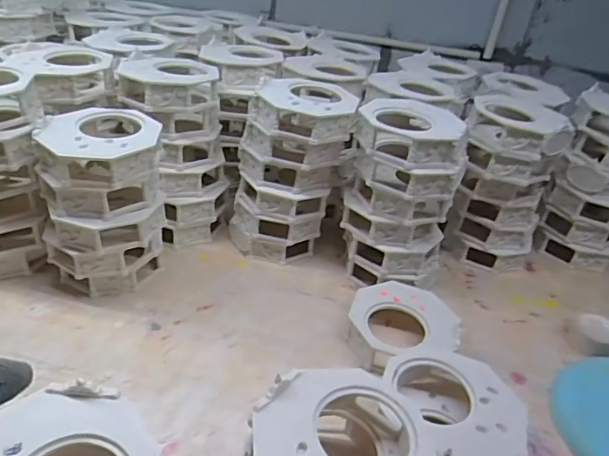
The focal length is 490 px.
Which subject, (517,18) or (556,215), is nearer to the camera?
(556,215)

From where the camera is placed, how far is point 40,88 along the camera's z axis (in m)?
0.555

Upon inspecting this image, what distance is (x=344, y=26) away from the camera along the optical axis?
4.051 feet

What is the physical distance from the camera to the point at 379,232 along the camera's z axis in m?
0.578

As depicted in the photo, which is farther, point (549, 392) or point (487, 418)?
point (549, 392)

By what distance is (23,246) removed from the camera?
0.558m

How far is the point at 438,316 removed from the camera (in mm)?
549

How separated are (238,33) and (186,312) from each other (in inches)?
18.69

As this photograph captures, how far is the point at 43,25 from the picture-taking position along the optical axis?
814 millimetres

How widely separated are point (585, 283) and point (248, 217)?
505 millimetres

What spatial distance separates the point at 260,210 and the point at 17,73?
0.302 m

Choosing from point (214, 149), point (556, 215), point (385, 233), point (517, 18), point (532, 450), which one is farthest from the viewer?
point (517, 18)

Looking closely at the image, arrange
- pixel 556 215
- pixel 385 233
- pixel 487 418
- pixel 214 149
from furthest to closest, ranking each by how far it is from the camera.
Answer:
pixel 556 215
pixel 214 149
pixel 385 233
pixel 487 418

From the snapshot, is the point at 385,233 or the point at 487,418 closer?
the point at 487,418

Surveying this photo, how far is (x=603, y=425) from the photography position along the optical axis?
0.479 m

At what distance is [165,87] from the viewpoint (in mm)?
560

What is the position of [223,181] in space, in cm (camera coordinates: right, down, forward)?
(-11.0, -6.3, 66.0)

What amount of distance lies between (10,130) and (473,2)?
104.2 centimetres

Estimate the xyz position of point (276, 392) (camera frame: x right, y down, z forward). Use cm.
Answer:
(-1.9, 11.3, 33.5)

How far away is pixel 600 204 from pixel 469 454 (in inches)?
19.40

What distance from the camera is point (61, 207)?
19.70 inches

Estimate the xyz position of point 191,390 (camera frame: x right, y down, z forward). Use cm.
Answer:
(-10.7, 15.4, 46.3)

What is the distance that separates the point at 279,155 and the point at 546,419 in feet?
1.310
